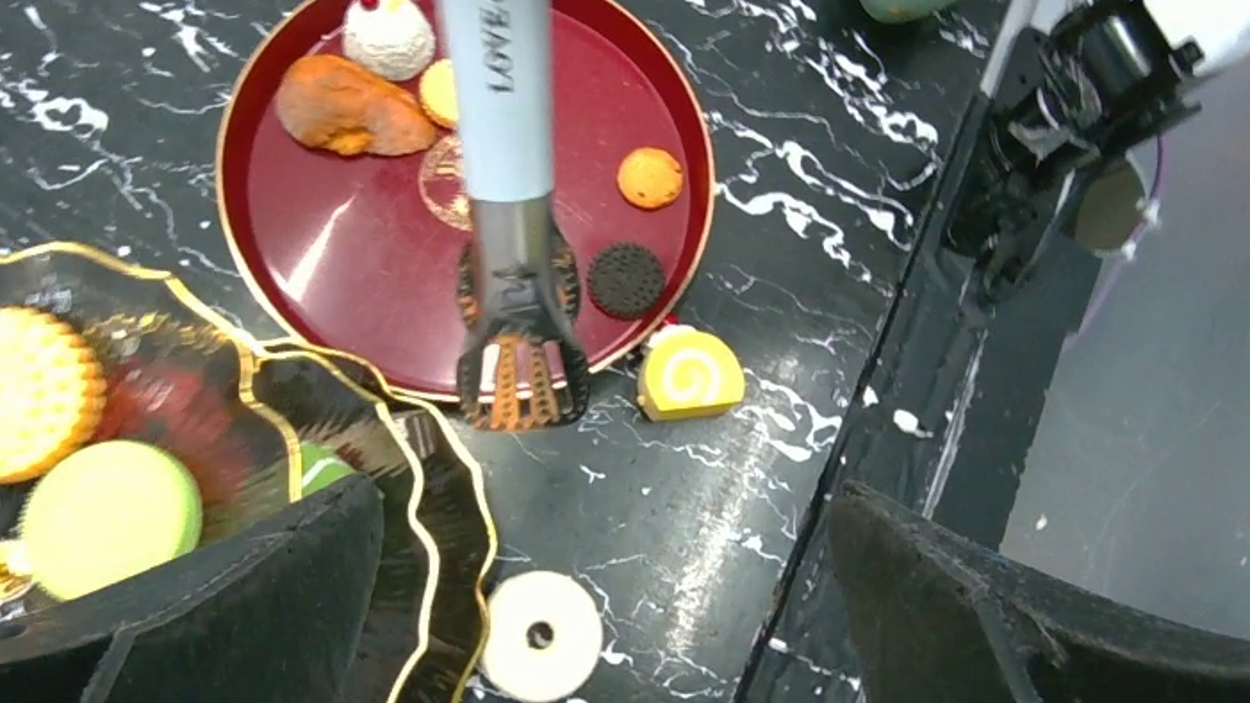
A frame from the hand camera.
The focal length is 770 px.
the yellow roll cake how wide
62 mm
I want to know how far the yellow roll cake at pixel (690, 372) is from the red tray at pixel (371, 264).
207 mm
